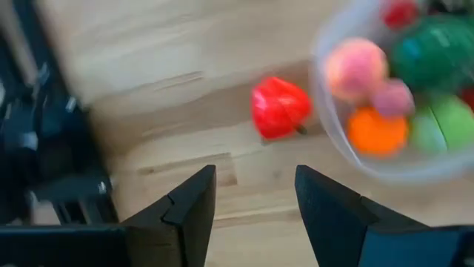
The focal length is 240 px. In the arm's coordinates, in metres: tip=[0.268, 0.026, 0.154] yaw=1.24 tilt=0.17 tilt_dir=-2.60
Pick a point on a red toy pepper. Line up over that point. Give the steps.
Red toy pepper: at (282, 107)
Going straight down, the gripper lands at: (267, 125)
Gap right in the picture ≈ 0.014 m
Gap up in the picture ≈ 0.017 m
Picture right, in the arm's axes = (cos(yaw), sin(yaw)) = (cos(1.24), sin(1.24)) = (0.325, 0.946)
Picture up, in the arm's axes = (-sin(yaw), cos(yaw)) = (-0.946, 0.325)
Move = gap right × picture right + gap up × picture up = 0.014 × (0.325, 0.946) + 0.017 × (-0.946, 0.325) = (-0.012, 0.019) m
Target = tip + move = (0.268, 0.026) + (-0.012, 0.019) = (0.256, 0.045) m
Distance to move = √((-0.012)² + 0.019²) = 0.022 m
Lined up already (within 0.02 m)? 0.022 ≥ 0.02, so no
